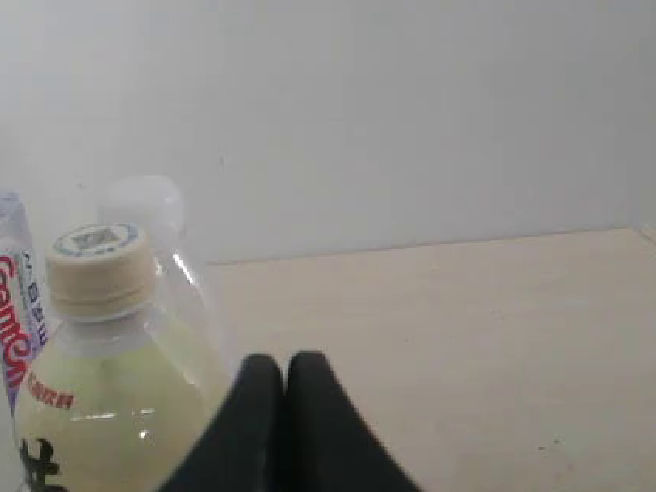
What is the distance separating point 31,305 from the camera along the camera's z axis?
0.970 feet

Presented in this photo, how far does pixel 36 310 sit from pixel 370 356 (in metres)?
0.291

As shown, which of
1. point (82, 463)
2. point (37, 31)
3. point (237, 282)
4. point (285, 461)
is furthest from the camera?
point (237, 282)

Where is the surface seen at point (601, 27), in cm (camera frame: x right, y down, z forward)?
(22.2, -17.9, 63.0)

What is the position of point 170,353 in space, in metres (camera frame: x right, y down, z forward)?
(-0.046, 0.032, 0.225)

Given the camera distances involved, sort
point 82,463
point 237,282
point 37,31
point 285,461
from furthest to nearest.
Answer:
point 237,282 → point 37,31 → point 82,463 → point 285,461

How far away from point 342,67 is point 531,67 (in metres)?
0.158

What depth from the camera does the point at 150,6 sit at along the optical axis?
590mm

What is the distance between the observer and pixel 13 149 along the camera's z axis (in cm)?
63.4

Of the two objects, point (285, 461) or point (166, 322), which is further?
point (166, 322)

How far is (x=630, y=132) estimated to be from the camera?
676mm

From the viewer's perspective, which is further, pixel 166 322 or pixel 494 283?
pixel 494 283

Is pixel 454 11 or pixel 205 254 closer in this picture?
pixel 454 11

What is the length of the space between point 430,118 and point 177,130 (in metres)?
0.217

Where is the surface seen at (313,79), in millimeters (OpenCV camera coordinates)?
(-12, -139, 629)

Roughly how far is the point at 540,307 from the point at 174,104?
0.336 metres

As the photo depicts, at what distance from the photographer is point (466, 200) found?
693mm

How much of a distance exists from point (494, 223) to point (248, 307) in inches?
9.55

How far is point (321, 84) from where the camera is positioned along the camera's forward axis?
63.1cm

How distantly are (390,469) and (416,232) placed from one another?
624 mm

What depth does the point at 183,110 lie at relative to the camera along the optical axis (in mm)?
632

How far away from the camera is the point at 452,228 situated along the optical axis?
27.78 inches

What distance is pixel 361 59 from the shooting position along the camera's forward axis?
0.625 meters
